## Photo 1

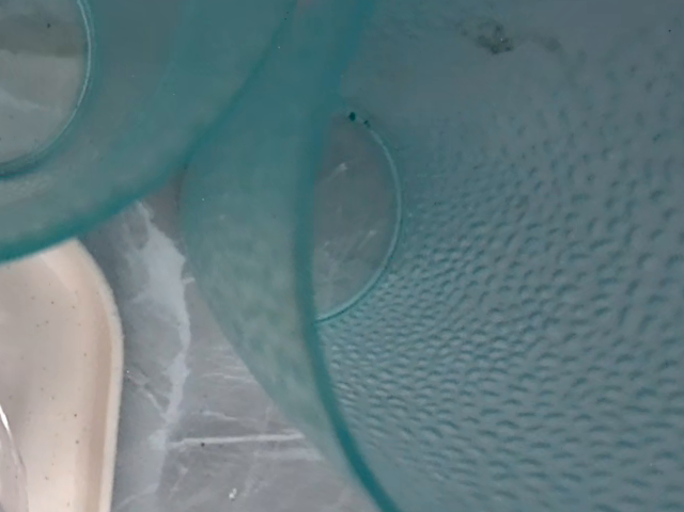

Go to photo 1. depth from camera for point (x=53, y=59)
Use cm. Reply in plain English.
Maybe 16.4 centimeters.
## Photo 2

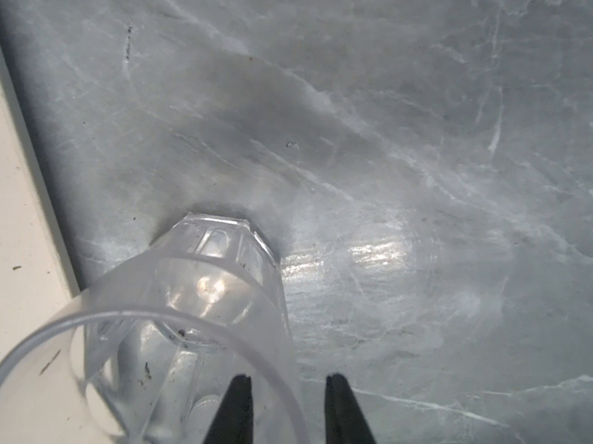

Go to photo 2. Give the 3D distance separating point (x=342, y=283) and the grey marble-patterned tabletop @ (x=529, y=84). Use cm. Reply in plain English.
My estimate is 11.8 centimeters.
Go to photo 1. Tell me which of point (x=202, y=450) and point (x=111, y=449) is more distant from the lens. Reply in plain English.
I think point (x=202, y=450).
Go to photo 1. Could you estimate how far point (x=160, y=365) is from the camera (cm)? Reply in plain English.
The camera is 18.0 centimeters from point (x=160, y=365).
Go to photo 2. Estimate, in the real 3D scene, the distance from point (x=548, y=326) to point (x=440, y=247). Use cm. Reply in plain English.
Somewhere around 7.1 centimeters.
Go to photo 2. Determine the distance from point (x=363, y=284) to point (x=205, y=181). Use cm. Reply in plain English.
Roughly 8.8 centimeters.
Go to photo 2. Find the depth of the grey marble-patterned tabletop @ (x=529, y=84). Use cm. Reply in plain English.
Around 16.0 centimeters.
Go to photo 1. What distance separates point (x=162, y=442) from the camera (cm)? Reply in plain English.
It's about 18.2 centimeters away.
